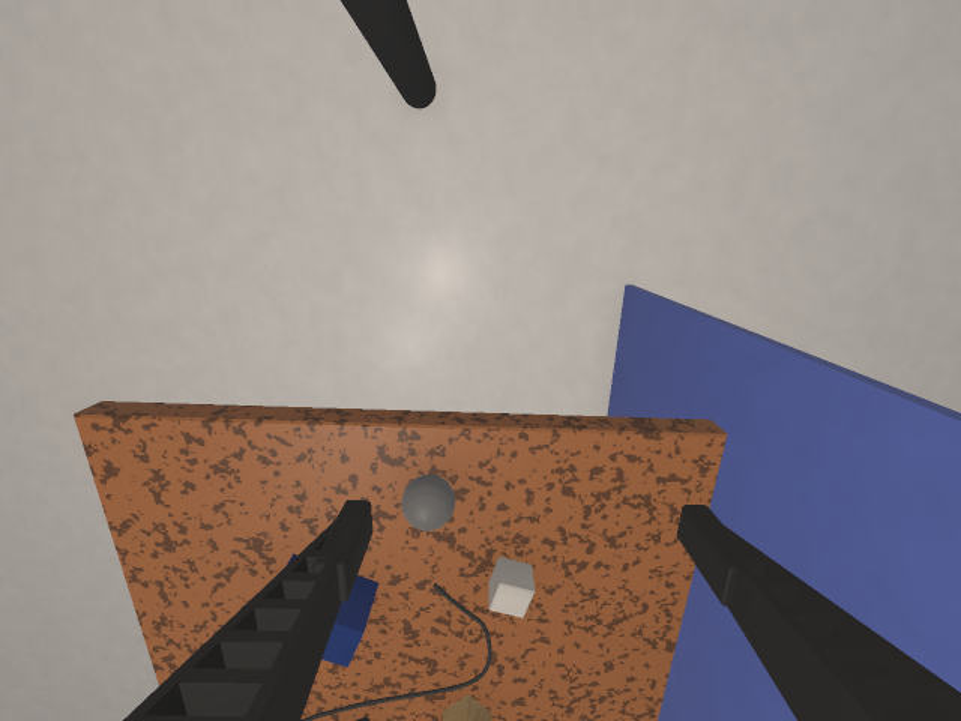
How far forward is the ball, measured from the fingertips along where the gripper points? 0.143 metres
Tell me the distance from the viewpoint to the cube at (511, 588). 0.339 metres
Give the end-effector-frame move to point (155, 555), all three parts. left: 0.315 metres, then down: 0.186 metres, then forward: 0.187 metres
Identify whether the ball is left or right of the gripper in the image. left
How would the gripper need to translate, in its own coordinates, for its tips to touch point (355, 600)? left: 0.125 metres, then down: 0.210 metres, then forward: 0.161 metres
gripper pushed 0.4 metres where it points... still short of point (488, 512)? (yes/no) no
